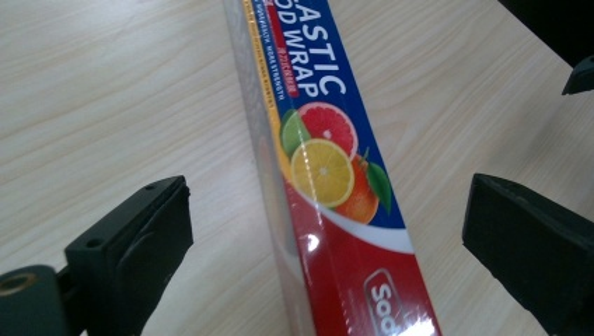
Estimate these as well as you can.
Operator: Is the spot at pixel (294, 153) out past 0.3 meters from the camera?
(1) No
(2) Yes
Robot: (1) No
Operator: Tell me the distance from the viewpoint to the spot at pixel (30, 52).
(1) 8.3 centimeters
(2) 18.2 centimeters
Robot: (2) 18.2 centimeters
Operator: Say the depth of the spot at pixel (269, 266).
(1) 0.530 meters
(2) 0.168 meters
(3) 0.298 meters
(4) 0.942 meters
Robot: (2) 0.168 meters
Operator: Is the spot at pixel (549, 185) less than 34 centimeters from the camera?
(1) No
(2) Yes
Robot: (2) Yes
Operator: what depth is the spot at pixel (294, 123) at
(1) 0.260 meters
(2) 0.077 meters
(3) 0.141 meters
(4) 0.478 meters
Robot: (3) 0.141 meters
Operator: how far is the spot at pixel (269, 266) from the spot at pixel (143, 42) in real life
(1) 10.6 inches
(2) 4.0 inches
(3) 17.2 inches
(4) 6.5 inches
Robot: (4) 6.5 inches
